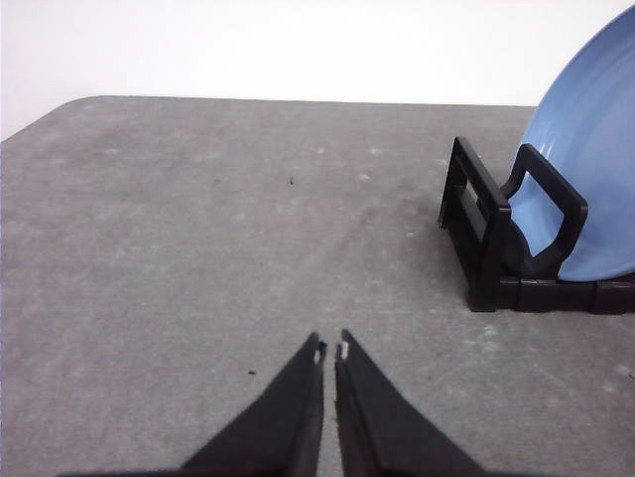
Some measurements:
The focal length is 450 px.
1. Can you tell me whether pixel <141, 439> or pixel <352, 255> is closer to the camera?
pixel <141, 439>
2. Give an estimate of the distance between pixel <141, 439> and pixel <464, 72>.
65.2cm or so.
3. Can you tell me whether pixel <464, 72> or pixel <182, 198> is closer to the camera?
That would be pixel <182, 198>.
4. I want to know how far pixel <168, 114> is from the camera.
64.5cm, roughly.
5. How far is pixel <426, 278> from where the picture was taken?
I'd say 33.8cm.
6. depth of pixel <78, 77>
69.6cm, roughly.
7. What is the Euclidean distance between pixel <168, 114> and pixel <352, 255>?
Best guess: 42.3cm.
